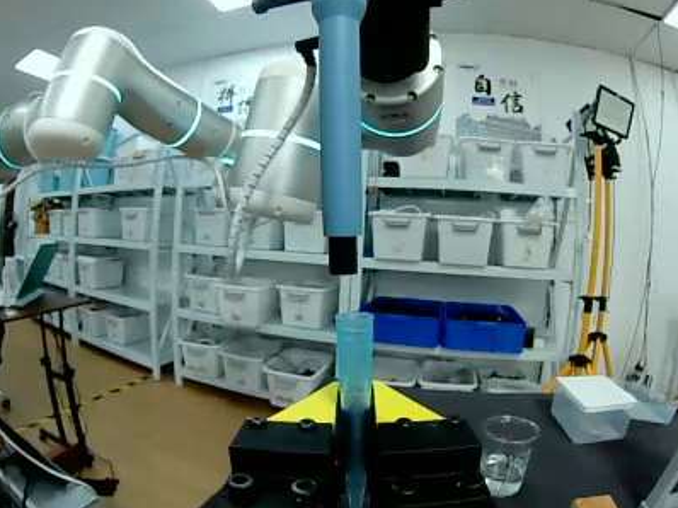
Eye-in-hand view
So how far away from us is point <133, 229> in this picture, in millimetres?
Approx. 2298 millimetres.
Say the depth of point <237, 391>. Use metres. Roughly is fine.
Approx. 2.03 metres.
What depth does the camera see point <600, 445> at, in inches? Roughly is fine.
Approx. 14 inches.
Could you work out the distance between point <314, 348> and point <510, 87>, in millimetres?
Approx. 2194 millimetres.
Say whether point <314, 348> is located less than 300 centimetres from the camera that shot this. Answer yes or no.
Yes.
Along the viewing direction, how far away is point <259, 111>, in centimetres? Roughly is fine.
Approx. 35 centimetres.
